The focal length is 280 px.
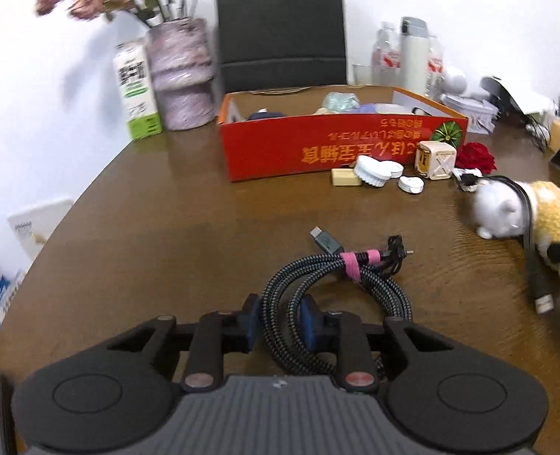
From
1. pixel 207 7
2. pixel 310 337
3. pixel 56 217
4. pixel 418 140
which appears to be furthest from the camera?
pixel 56 217

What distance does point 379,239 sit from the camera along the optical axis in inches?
8.31

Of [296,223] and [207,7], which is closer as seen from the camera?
[296,223]

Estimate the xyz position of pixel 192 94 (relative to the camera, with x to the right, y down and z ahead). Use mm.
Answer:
(-173, -263, 475)

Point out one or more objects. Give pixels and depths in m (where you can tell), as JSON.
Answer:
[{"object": "cream cube", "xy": [436, 159], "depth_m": 0.266}, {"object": "red rose", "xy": [476, 157], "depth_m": 0.261}, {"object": "milk carton", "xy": [136, 93], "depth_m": 0.459}, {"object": "small beige block", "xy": [344, 178], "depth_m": 0.272}, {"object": "coiled braided black cable", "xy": [335, 280]}, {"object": "brown table", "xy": [173, 214], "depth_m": 0.264}]

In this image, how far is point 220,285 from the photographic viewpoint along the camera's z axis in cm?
18.8

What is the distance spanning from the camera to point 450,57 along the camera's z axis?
52.1 cm

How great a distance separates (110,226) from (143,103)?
0.351m

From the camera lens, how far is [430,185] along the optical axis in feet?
0.901

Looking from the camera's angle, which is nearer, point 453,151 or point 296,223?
point 296,223

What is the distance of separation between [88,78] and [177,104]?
306 mm

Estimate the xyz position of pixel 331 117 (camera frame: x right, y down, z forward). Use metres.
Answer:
(0.053, -0.113, 0.263)

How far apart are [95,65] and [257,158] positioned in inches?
22.54

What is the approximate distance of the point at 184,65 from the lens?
0.424 m

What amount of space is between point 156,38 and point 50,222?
0.726 meters

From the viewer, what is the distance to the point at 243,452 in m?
0.036

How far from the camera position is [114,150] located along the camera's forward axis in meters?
0.614

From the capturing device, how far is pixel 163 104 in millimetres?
491
